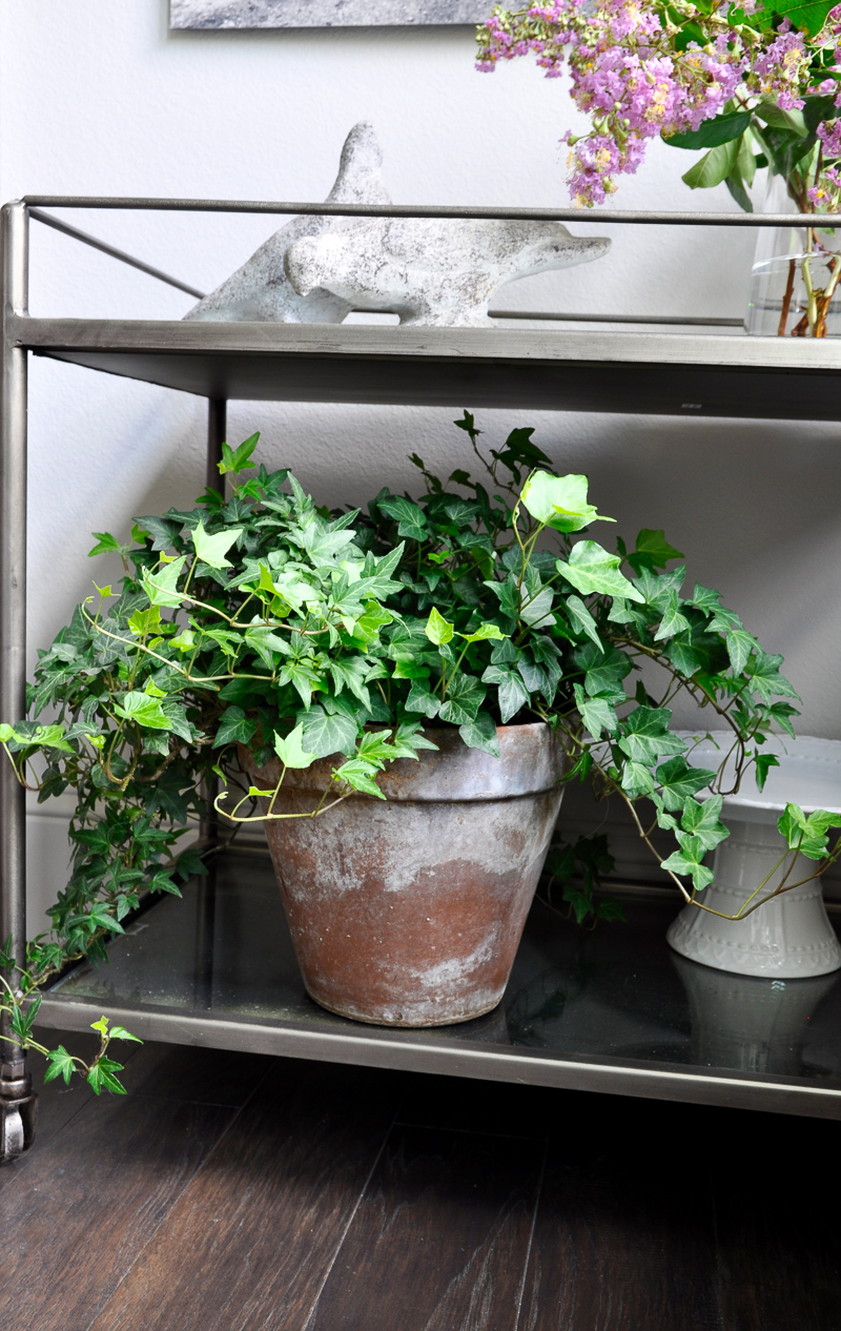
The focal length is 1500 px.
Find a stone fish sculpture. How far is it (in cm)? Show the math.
Position in the image: (389, 261)
Edge pixels: (185, 316), (609, 241)
Apparent size = √((609 − 185)² + (316 − 241)²) = 431 px
Physical size ≈ 30.8 cm
Distance = focal length × physical size / apparent size = 1500 × 30.8 / 431 = 107.2 cm
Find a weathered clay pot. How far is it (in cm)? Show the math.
Position in the image: (416, 876)
Edge pixels: (310, 996), (547, 727)
Apparent size = √((547 − 310)² + (996 − 727)²) = 359 px
Physical size ≈ 23.8 cm
Distance = focal length × physical size / apparent size = 1500 × 23.8 / 359 = 99.4 cm
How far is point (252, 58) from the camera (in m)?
1.33
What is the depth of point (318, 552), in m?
0.95
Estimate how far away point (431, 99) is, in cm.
130.3
